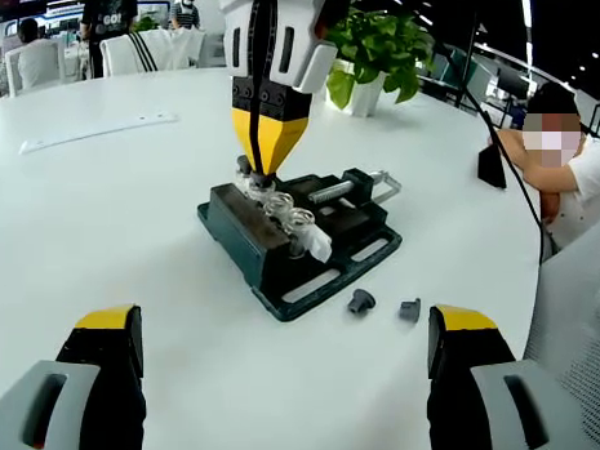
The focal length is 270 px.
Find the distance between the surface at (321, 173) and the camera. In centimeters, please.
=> 35.7 cm or so.
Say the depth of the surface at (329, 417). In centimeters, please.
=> About 12.9 cm from the camera.
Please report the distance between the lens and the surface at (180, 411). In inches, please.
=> I'd estimate 4.5 in.
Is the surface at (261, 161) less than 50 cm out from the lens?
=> yes
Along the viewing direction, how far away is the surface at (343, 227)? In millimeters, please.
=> That's 231 mm.
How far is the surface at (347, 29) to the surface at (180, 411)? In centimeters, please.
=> Just about 69.1 cm.
